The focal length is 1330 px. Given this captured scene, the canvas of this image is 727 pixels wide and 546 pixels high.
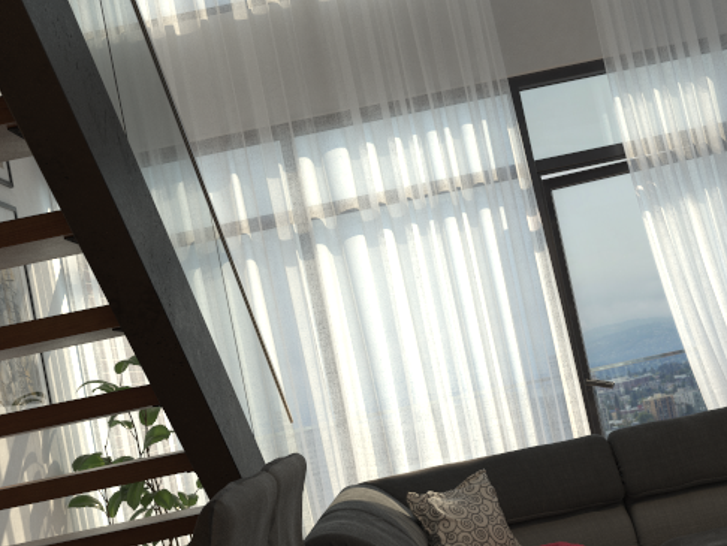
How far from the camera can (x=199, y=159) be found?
6646 millimetres

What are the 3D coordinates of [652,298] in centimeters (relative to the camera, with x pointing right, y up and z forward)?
(150, -13, 680)

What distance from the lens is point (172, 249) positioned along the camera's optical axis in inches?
118

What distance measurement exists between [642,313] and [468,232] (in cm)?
103

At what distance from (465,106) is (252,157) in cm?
110

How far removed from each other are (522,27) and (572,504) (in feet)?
9.43

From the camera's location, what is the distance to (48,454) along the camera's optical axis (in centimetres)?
586

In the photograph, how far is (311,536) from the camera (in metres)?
3.44

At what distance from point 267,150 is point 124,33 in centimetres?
331

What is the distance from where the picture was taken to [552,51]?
262 inches

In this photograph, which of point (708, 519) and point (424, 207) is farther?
point (424, 207)

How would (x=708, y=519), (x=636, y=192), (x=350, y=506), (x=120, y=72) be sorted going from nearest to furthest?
(x=120, y=72) < (x=350, y=506) < (x=708, y=519) < (x=636, y=192)

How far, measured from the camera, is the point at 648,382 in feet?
22.3

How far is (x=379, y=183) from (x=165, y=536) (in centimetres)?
333

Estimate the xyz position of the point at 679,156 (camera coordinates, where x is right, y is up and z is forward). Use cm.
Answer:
(154, 57, 639)

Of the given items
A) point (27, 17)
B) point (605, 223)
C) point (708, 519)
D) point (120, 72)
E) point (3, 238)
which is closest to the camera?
point (27, 17)

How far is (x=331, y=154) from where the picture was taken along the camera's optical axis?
6.65 metres

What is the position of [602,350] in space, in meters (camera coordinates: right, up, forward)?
(1.24, -0.40, 6.84)

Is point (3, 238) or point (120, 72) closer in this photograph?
point (3, 238)

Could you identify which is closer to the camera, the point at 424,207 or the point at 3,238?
the point at 3,238

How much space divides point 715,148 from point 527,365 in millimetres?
1400

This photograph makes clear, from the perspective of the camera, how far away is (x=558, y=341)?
6.37m

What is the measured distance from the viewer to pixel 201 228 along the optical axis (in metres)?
3.76
